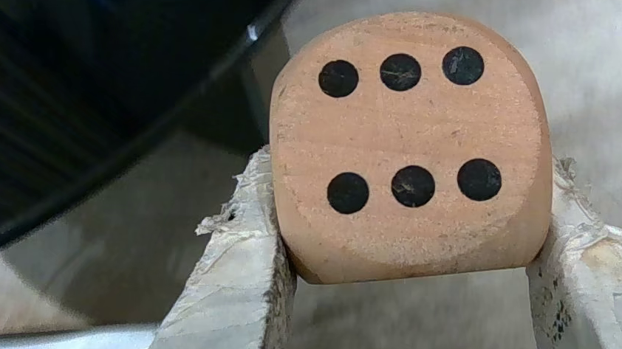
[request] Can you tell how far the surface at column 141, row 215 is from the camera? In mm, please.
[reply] 806 millimetres
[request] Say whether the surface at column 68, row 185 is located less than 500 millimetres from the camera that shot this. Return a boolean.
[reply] True
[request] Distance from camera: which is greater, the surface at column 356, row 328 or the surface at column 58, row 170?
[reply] The surface at column 356, row 328
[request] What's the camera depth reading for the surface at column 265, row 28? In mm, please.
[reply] 347 millimetres
